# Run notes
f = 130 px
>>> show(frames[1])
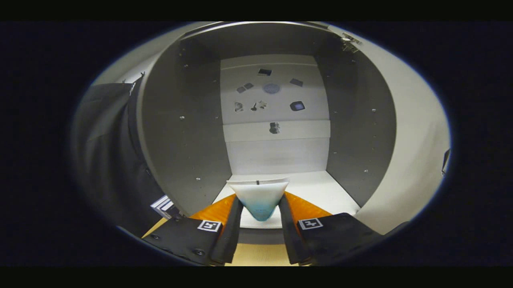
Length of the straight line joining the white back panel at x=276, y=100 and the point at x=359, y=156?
323 millimeters
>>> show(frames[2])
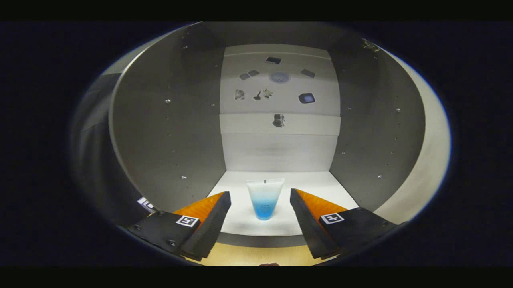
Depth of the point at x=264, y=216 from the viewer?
222 millimeters
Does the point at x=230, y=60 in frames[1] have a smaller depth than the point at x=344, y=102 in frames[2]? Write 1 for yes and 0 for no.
0
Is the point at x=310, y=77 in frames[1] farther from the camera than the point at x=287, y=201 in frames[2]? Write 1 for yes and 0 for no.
1
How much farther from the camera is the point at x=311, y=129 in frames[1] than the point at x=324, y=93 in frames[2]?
90 millimeters
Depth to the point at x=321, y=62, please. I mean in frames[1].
316 millimeters
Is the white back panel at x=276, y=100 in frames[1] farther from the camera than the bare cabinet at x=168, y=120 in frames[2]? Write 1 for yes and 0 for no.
1
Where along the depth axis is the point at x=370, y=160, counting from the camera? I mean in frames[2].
209 millimeters
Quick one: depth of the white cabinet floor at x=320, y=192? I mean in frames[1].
340 millimeters
